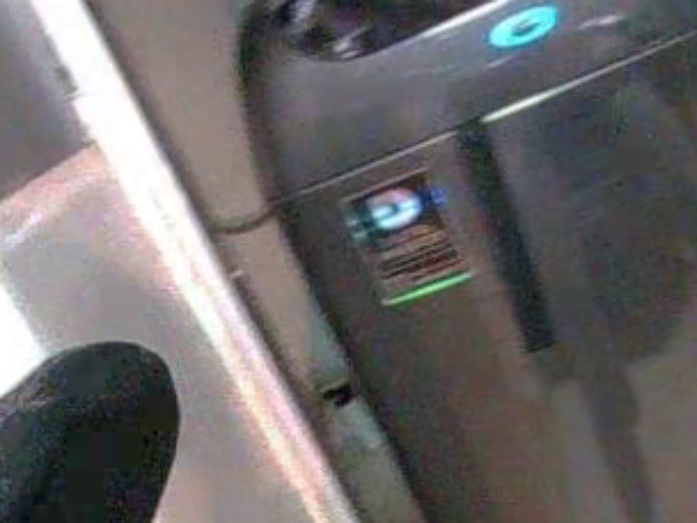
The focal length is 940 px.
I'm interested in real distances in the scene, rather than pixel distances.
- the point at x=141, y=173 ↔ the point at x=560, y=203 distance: 7.2 inches
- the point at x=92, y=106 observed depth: 14.1 inches
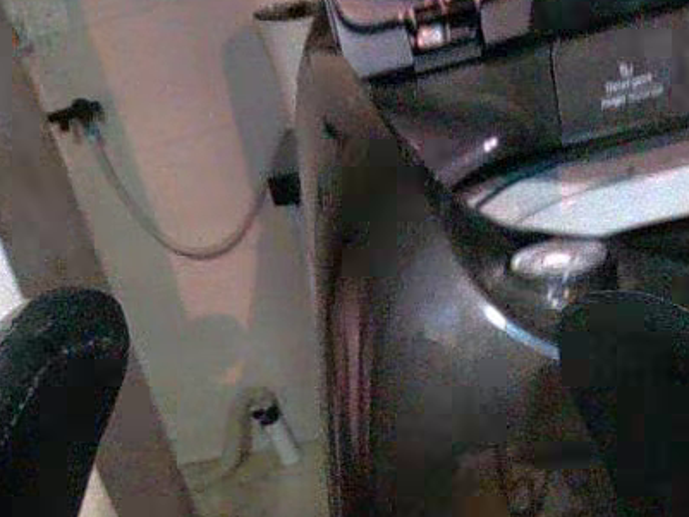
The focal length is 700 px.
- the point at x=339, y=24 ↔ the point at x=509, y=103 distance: 4.9 inches
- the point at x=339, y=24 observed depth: 17.7 inches
